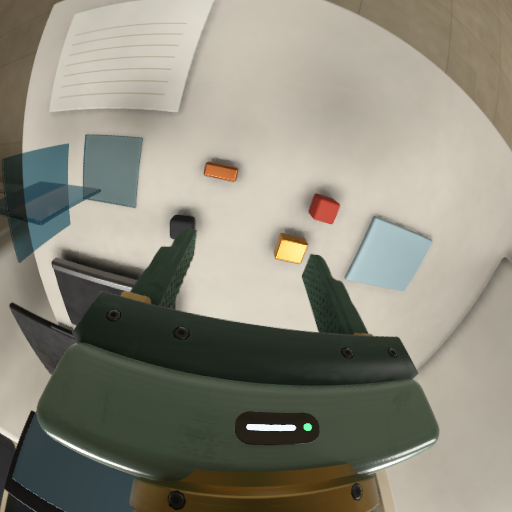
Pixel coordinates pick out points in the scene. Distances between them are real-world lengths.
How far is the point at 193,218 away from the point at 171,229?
0.028m

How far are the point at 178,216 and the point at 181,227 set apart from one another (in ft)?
0.052

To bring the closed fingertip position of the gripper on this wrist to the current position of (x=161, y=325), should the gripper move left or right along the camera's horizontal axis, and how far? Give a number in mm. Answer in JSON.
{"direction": "left", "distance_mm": 23}

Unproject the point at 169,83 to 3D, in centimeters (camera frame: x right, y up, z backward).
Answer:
(-9.0, 18.0, -17.4)

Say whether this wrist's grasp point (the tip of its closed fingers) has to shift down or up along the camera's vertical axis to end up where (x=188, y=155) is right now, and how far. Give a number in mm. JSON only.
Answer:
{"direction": "up", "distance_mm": 108}

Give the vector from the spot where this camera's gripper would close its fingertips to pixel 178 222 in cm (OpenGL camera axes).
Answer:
(-8.3, 3.6, -8.4)

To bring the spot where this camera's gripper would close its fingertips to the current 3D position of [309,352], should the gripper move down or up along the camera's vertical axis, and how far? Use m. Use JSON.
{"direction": "down", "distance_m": 0.029}

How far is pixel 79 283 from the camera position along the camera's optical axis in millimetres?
268

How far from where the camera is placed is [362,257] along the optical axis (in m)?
0.284

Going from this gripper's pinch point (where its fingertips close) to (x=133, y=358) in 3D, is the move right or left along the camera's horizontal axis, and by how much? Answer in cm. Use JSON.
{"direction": "left", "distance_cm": 2.8}

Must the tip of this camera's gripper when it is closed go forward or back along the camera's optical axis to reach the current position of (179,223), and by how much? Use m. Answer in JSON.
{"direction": "forward", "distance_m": 0.084}

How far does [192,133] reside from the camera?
20.9 cm

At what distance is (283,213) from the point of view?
259mm

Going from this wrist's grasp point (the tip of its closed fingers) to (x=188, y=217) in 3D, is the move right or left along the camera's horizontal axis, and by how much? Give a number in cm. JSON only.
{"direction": "left", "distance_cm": 7.4}

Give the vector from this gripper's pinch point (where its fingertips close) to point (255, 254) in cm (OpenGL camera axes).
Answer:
(0.2, 0.1, -13.2)

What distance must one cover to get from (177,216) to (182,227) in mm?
17

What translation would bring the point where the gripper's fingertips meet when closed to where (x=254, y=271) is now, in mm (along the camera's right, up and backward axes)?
(1, -22, -145)

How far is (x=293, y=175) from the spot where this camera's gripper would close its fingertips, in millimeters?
130

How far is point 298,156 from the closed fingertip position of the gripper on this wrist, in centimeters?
13.9

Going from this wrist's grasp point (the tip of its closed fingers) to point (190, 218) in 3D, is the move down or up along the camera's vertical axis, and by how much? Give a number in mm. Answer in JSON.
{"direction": "up", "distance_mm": 41}
